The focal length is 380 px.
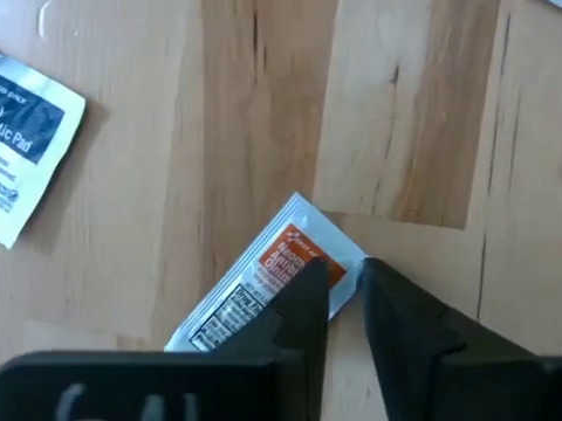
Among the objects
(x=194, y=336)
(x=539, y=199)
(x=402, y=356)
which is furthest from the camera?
(x=194, y=336)

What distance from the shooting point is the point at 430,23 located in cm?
10.0

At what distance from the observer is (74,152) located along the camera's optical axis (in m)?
0.12

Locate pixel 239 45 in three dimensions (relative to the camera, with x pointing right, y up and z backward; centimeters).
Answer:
(-1.2, 4.8, -11.1)

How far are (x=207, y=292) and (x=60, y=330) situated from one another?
52 millimetres

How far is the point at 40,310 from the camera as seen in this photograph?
0.424ft

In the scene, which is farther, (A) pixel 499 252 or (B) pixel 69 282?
(B) pixel 69 282

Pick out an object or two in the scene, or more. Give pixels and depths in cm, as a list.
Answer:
- red-printed packet [261,291]: 11.4 cm
- table [409,129]: 10.3 cm

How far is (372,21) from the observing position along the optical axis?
10.3 centimetres

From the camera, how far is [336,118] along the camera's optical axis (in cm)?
10.7

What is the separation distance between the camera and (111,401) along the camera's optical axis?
37mm

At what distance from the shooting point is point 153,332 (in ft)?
0.40

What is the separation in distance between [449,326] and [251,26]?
0.10 metres

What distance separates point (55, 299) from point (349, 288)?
3.71 inches

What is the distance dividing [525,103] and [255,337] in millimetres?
92

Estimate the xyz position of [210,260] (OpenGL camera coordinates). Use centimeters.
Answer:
(-2.1, -1.5, -11.7)

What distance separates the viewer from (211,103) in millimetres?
114
